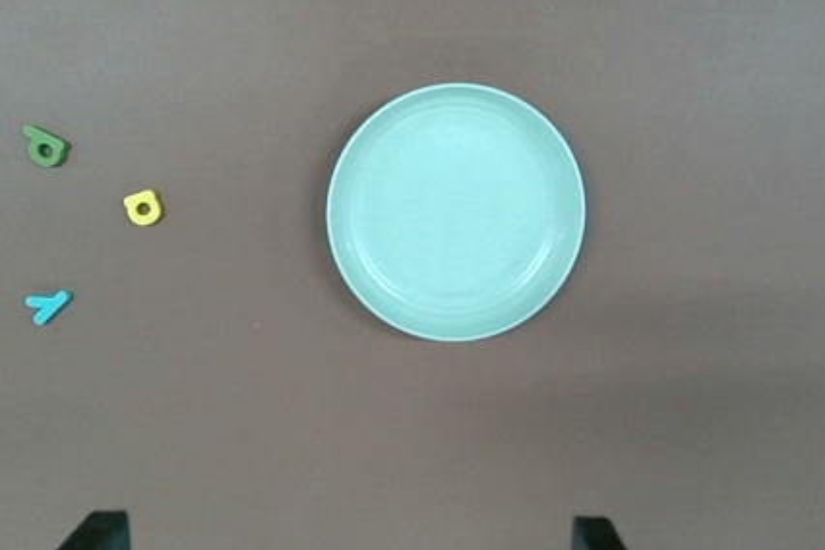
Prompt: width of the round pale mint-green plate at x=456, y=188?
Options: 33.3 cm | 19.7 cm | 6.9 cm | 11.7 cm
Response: 19.7 cm

